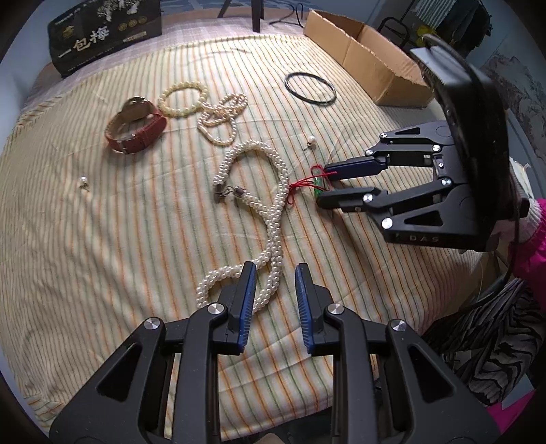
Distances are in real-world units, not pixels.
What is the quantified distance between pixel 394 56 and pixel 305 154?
0.38 meters

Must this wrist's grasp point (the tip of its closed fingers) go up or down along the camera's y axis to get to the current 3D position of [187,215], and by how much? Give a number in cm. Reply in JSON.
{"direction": "up", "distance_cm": 3.5}

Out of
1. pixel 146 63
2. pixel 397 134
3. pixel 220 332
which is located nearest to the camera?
pixel 220 332

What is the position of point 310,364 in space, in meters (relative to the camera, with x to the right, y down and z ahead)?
(0.027, 0.113, 0.130)

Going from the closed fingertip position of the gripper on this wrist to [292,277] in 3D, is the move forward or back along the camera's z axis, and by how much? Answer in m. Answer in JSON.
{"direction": "forward", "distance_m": 0.022}

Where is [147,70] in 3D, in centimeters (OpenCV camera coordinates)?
(-17.4, -20.0, 19.7)

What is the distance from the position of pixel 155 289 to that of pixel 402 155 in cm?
22.0

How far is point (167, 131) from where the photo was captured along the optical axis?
0.17m

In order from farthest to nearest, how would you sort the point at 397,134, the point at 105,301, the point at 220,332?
the point at 397,134 → the point at 105,301 → the point at 220,332

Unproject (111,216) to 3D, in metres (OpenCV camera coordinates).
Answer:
(-0.134, 0.000, 0.135)

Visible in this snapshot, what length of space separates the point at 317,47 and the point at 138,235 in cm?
41.1

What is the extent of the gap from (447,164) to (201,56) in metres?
0.32

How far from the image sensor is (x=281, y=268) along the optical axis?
15.3 centimetres

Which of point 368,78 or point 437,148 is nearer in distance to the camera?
point 437,148

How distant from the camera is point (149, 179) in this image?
6.01 inches

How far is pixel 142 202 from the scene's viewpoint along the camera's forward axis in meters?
0.15

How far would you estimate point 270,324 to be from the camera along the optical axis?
5.43 inches

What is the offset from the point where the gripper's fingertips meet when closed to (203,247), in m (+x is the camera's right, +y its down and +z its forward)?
(-0.051, -0.012, 0.016)

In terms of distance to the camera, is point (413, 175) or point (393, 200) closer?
point (393, 200)

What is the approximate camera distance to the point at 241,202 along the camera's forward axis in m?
0.17

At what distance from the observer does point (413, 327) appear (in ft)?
0.50

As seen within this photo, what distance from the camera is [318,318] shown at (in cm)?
7.1

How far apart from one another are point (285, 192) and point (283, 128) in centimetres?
7.3

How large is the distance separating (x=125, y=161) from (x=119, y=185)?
25 mm

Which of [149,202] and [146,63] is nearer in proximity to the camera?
[149,202]

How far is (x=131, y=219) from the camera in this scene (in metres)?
0.14

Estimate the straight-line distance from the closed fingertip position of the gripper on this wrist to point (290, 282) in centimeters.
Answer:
2.9
